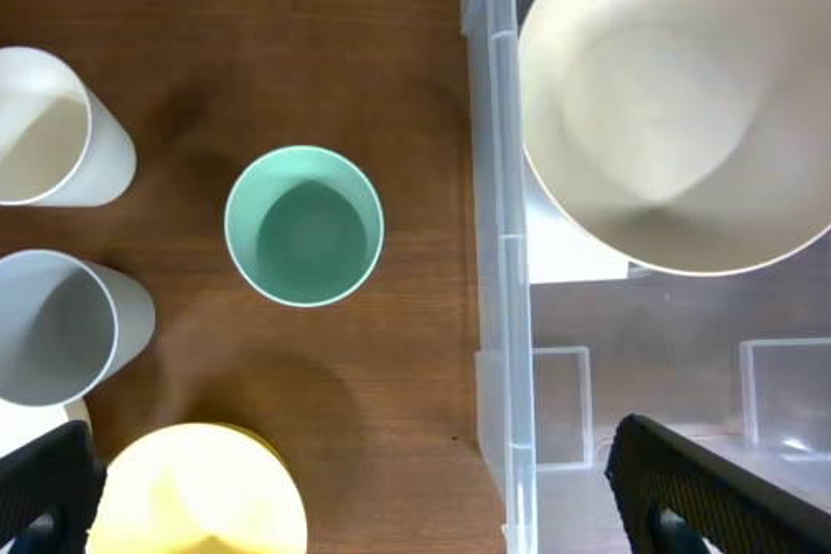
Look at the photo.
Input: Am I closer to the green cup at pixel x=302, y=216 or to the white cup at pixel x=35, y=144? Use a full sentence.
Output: Of the green cup at pixel x=302, y=216 and the white cup at pixel x=35, y=144, the one with less distance to the fingertips is the green cup.
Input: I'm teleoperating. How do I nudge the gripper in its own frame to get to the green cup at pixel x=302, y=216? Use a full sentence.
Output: You'd move 3.6 cm to the left, 5.2 cm down and 24.3 cm forward.
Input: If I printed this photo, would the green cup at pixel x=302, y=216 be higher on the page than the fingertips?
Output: Yes.
